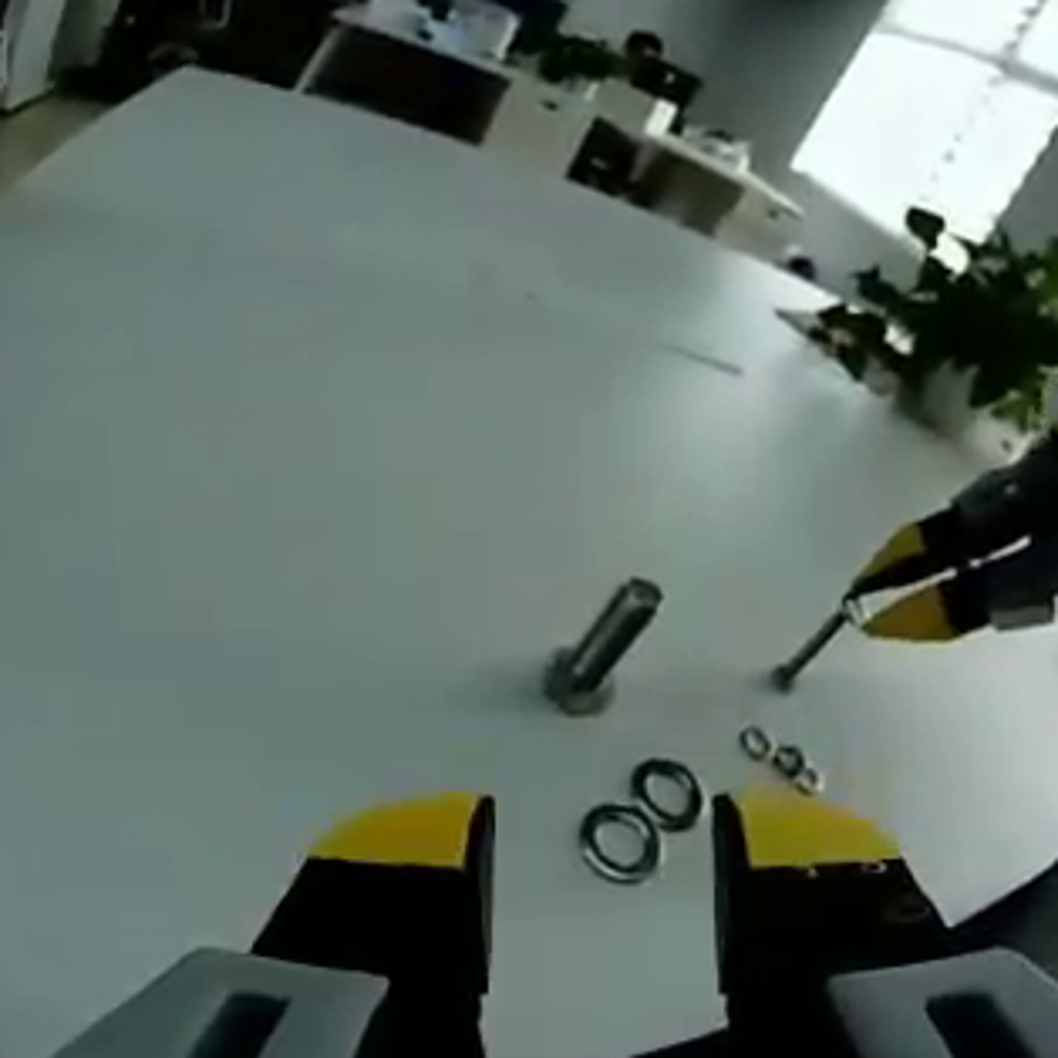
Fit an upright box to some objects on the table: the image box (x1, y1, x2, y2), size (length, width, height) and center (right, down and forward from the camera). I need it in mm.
- large metal bolt: [542, 576, 664, 714], [28, 16, 66], [29, 51, 295] mm

